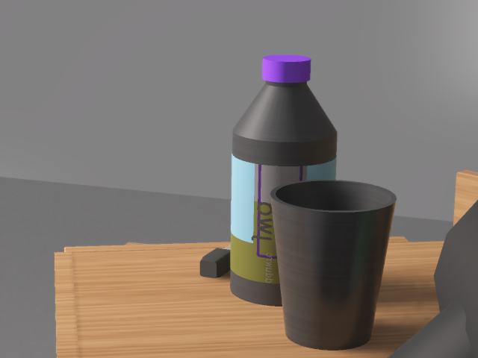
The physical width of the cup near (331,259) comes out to 60 millimeters.
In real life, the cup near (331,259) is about 104 millimeters long.
